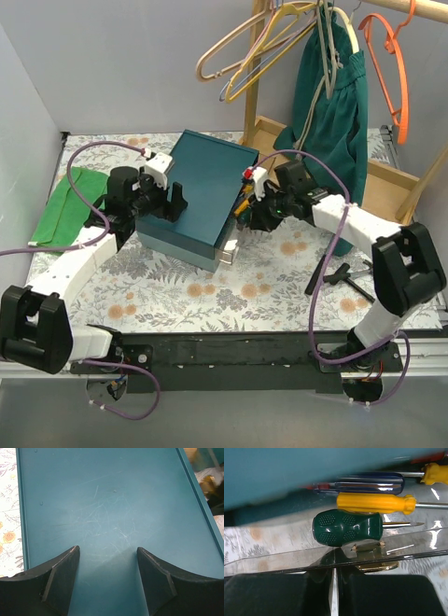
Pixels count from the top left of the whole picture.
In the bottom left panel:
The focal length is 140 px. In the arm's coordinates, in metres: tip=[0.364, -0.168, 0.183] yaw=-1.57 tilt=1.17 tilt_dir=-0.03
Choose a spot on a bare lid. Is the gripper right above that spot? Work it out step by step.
Bare lid: pixel (112, 500)
Spot straight below the gripper: (107, 550)
Error right in the picture ~ 0.005 m
Error up in the picture ~ 0.061 m
Picture right, in the arm's axes = (cos(yaw), sin(yaw)) = (cos(-1.57), sin(-1.57)) = (0.001, -1.000)
Picture up, in the arm's axes = (-sin(yaw), cos(yaw)) = (1.000, 0.001)
Move = error right * picture right + error up * picture up = 0.005 * (0.001, -1.000) + 0.061 * (1.000, 0.001) = (0.061, -0.005) m
New position = tip + move = (0.364, -0.168) + (0.061, -0.005) = (0.425, -0.173) m
Length of the move = sqrt(0.061**2 + (-0.005)**2) = 0.061 m
Lined up (within 0.02 m)? 0.061 >= 0.02, so no
